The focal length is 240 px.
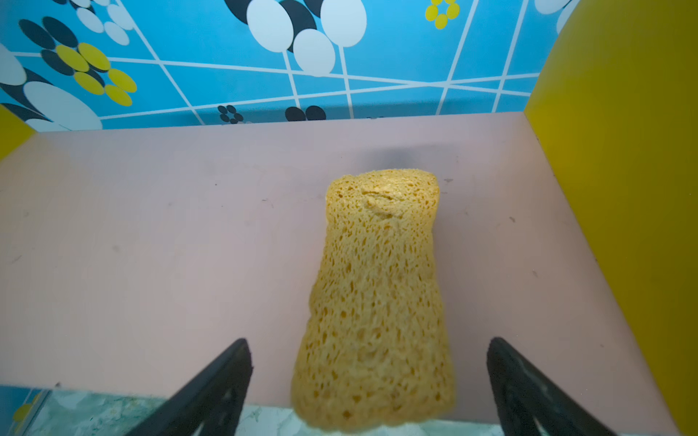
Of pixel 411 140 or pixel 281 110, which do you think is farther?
pixel 281 110

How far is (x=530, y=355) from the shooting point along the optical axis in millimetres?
119

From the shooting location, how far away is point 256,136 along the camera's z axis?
8.97 inches

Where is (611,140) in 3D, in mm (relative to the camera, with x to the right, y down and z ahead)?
(139, -38, 135)

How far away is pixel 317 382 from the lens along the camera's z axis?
90 mm

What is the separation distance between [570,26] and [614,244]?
141mm

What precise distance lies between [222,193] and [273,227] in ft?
0.188

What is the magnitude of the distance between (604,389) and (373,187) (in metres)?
0.138

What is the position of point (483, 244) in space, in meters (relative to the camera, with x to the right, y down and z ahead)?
(0.077, 0.018, 0.154)

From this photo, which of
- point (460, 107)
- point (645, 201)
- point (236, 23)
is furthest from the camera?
point (460, 107)

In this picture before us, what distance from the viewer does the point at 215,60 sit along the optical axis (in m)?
0.356

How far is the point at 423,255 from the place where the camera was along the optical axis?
0.117m

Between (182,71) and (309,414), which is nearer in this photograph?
(309,414)

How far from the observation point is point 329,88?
1.263ft

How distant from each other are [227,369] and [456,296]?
11.4cm

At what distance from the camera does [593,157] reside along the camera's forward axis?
148mm

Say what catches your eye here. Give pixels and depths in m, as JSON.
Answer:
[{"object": "yellow side panel", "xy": [623, 189], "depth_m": 0.128}]

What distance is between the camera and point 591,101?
0.150m
